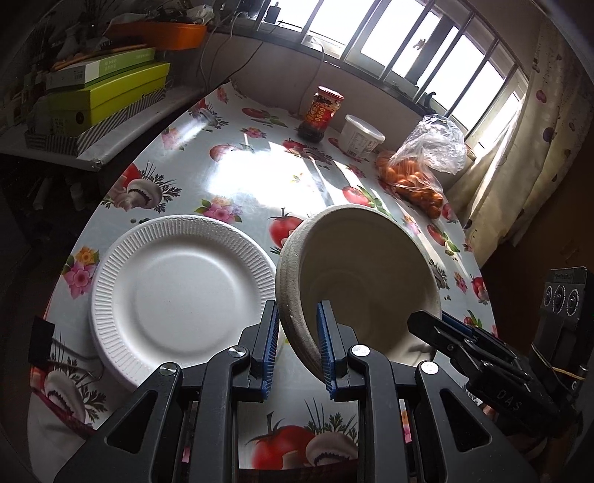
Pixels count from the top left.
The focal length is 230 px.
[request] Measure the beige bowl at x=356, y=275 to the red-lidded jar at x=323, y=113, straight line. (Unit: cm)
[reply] It comes to 42.6 centimeters.
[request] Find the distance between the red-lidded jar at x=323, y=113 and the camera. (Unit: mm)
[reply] It's about 452 millimeters away.
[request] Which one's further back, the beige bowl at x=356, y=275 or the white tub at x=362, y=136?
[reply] the white tub
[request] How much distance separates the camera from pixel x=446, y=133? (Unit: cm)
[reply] That's 40.8 centimeters.
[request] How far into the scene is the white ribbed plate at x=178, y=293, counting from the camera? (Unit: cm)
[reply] I'd say 18.5 centimeters.
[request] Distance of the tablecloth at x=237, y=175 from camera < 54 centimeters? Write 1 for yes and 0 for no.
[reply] 1
